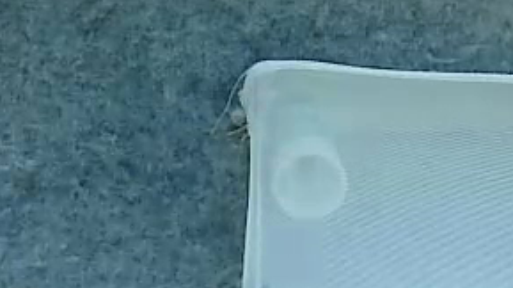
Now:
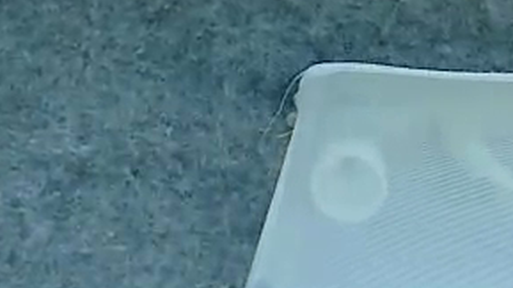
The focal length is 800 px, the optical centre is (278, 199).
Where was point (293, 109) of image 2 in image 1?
[238, 108]
